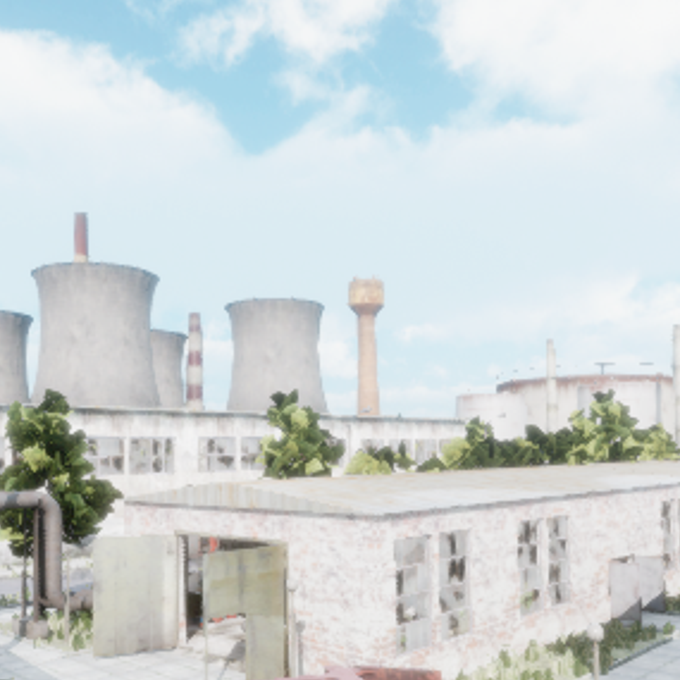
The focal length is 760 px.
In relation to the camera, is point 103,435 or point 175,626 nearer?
point 175,626

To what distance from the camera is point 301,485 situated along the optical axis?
79.4 feet

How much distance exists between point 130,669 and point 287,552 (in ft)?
21.5

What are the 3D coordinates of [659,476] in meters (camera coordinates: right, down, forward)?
(15.68, 7.01, 37.29)

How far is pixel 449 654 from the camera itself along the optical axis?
21275 mm

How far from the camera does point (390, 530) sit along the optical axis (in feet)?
65.7

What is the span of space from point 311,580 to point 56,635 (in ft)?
40.8

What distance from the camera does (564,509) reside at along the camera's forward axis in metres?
27.0

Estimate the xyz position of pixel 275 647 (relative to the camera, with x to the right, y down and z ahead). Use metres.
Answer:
(-1.79, 8.62, 20.23)

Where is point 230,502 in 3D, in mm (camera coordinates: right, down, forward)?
(-3473, 5279, 23506)

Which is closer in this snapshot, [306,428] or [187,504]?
[187,504]

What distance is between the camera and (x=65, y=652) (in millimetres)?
24448

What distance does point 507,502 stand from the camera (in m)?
24.3

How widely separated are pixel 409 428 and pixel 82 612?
157ft

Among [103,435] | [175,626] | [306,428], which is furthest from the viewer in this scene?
[103,435]

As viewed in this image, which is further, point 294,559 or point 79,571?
point 79,571

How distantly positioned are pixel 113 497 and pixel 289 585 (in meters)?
15.0

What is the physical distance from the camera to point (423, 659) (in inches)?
803

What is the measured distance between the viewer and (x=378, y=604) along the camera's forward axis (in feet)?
63.5

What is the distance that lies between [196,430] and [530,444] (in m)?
26.5

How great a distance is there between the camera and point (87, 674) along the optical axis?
22387 mm

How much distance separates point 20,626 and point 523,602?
18479 mm

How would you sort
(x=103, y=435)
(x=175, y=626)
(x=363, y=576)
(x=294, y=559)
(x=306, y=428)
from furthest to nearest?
(x=103, y=435), (x=306, y=428), (x=175, y=626), (x=294, y=559), (x=363, y=576)
